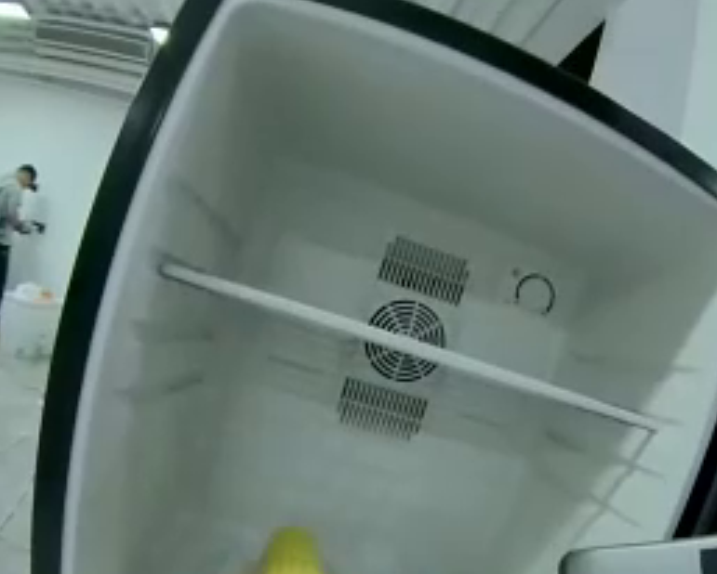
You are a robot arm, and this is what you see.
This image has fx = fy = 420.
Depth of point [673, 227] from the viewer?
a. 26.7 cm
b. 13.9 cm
a
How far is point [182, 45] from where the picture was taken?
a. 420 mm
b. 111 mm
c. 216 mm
c
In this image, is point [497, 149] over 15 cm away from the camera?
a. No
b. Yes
b
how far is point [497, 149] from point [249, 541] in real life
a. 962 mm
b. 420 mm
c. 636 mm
b
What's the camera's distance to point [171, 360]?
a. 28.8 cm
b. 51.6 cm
a
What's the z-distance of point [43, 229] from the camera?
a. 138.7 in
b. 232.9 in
a
